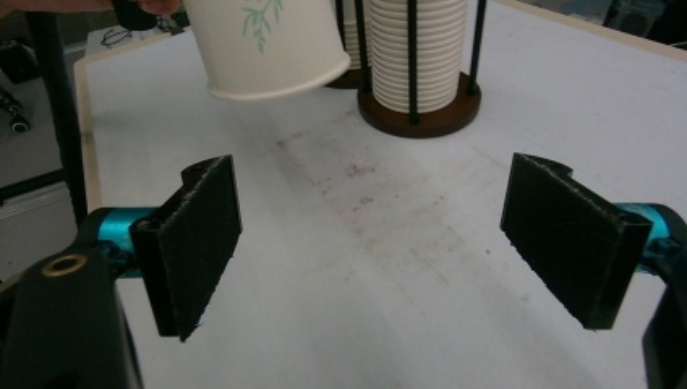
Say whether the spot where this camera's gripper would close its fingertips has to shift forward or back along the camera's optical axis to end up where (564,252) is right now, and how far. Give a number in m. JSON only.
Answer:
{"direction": "back", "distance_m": 0.028}

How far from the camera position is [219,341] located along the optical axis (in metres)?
0.18

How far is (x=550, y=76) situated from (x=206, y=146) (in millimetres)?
320

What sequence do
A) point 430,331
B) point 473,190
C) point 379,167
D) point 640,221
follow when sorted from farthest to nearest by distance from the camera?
1. point 379,167
2. point 473,190
3. point 430,331
4. point 640,221

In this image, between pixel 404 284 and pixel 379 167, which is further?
pixel 379 167

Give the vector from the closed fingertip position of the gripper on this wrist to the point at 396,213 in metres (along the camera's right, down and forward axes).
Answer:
(0.026, 0.006, 0.119)

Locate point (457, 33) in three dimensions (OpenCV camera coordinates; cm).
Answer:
(8.3, -11.7, 25.4)

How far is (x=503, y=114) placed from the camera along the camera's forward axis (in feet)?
0.97

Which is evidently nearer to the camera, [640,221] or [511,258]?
[640,221]

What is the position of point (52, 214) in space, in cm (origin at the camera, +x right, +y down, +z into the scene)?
(-102.3, 7.3, 123.0)

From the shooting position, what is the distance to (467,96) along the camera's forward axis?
299mm

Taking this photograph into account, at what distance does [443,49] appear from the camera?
0.835 ft

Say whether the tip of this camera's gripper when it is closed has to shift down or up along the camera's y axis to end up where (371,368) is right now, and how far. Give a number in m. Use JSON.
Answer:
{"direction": "down", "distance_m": 0.076}

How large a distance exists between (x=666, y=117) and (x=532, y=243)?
278 mm

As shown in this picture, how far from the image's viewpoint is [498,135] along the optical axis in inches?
10.90

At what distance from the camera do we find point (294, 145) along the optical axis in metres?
0.29

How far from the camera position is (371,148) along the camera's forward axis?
280 mm

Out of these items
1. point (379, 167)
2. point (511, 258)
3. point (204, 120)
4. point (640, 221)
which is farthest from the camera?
point (204, 120)

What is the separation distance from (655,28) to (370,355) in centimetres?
158.6

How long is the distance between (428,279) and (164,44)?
464 mm

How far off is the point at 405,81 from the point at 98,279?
248mm

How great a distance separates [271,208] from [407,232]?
0.09 metres

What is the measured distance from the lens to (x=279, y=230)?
230mm

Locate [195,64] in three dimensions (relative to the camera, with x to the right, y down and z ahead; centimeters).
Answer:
(-17.6, -15.5, 41.7)

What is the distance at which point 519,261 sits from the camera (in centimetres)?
19.9

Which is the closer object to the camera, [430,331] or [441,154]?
[430,331]

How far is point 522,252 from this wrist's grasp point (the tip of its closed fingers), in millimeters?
46
